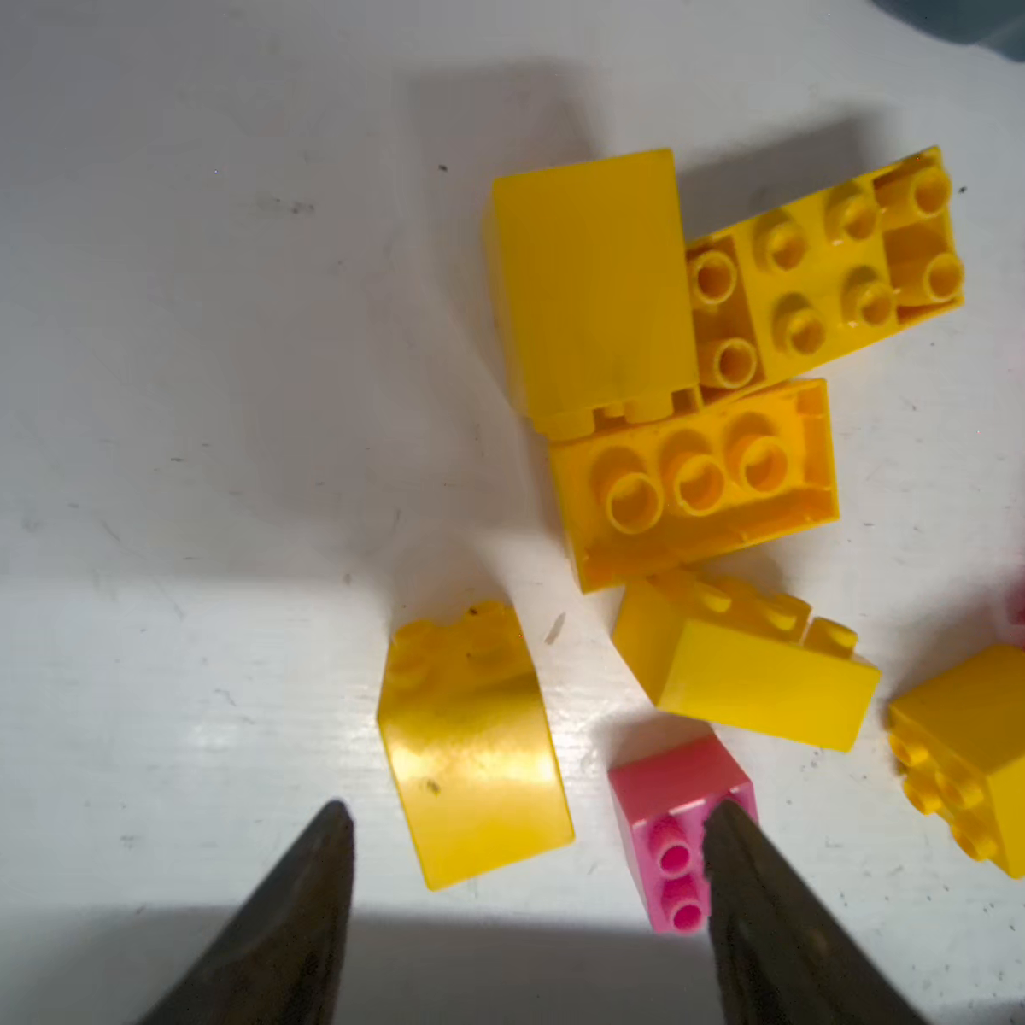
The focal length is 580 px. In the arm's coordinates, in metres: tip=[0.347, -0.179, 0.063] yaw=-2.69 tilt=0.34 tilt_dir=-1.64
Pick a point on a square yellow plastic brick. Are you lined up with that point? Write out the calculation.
Square yellow plastic brick: at (464, 713)
Going straight down, the gripper lands at: (503, 757)
Error right in the picture ≈ -0.007 m
Error up in the picture ≈ 0.010 m
Picture right, in the arm's axes = (cos(yaw), sin(yaw)) = (cos(-2.69), sin(-2.69)) = (-0.900, -0.436)
Picture up, in the arm's axes = (-sin(yaw), cos(yaw)) = (0.436, -0.900)
Move = error right * picture right + error up * picture up = -0.007 * (-0.900, -0.436) + 0.010 * (0.436, -0.900) = (0.011, -0.006) m
Target = tip + move = (0.347, -0.179) + (0.011, -0.006) = (0.358, -0.185) m
Length of the move = sqrt(0.011^2 + (-0.006)^2) = 0.013 m
Lined up (within 0.02 m)? 0.013 < 0.02, so yes
